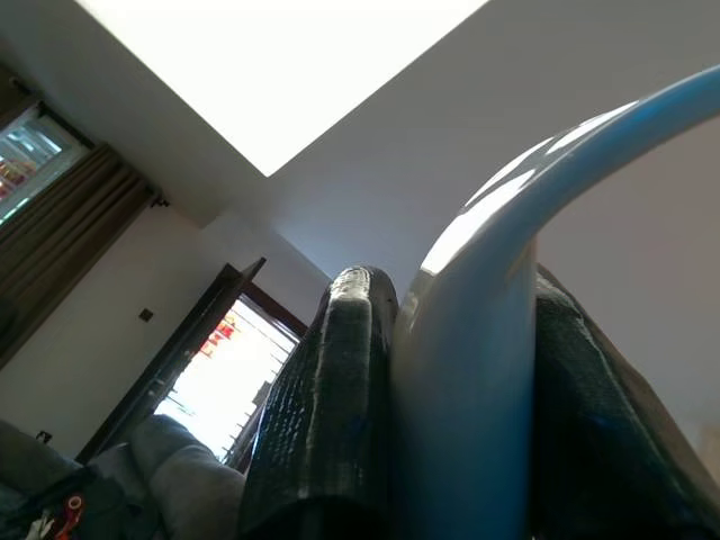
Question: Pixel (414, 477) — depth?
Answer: 2.4 in

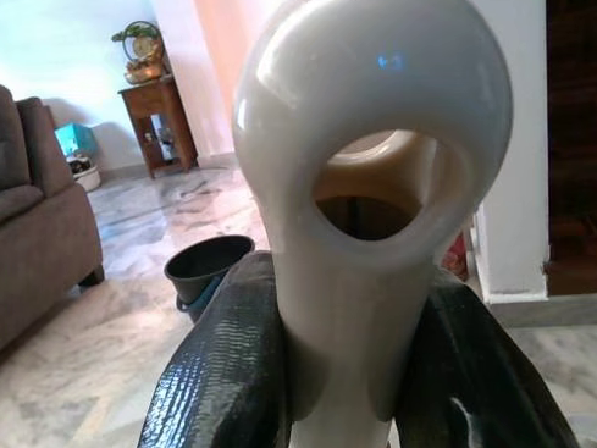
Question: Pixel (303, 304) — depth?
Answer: 2.5 in

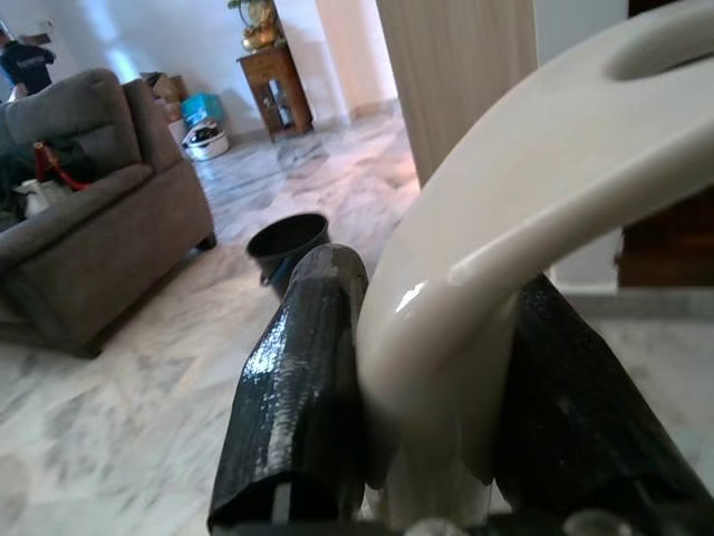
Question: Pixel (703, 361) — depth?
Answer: 35.9 in

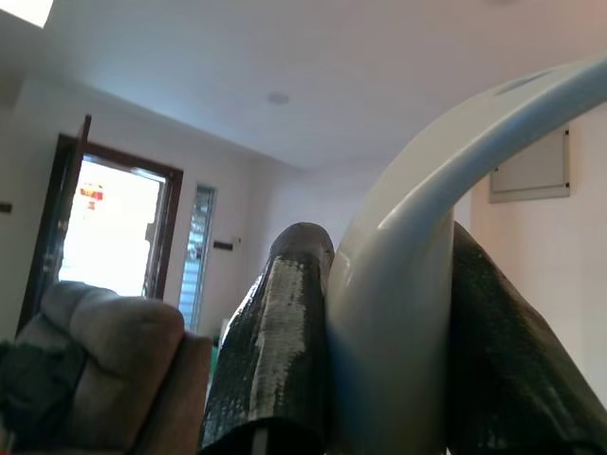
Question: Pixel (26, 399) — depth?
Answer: 35.0 in

